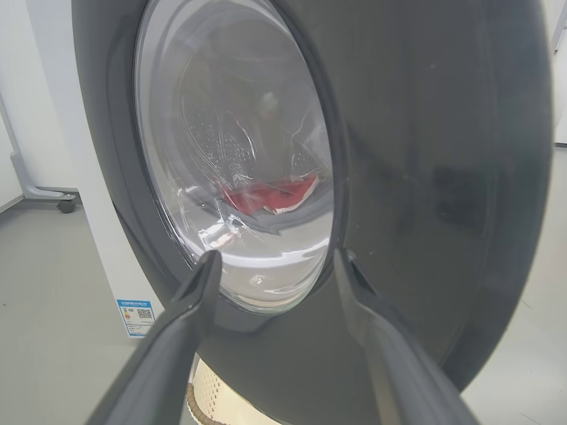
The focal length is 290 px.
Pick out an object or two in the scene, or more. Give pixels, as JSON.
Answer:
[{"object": "door glass", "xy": [243, 176]}, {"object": "clothes", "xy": [272, 194]}]

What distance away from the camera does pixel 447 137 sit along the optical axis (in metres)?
0.10

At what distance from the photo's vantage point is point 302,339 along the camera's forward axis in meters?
0.19

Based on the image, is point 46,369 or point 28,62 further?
point 28,62

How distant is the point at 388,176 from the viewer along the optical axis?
115 mm

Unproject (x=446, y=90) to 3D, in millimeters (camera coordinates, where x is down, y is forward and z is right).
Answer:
(-39, 93, 52)

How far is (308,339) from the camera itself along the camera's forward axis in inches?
7.35

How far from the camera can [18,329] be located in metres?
0.58

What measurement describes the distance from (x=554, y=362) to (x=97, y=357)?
2.992 feet

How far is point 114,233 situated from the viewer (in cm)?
44.1

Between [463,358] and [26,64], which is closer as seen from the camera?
[463,358]

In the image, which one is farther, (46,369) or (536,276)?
(536,276)

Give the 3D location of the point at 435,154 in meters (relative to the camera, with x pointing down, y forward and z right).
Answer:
(-0.020, 0.102, 0.053)

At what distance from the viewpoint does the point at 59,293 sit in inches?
26.36

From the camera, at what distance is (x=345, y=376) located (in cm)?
17.7

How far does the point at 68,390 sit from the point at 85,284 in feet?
0.91

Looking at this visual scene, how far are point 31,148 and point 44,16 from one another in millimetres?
726

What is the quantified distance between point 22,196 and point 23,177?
68 millimetres
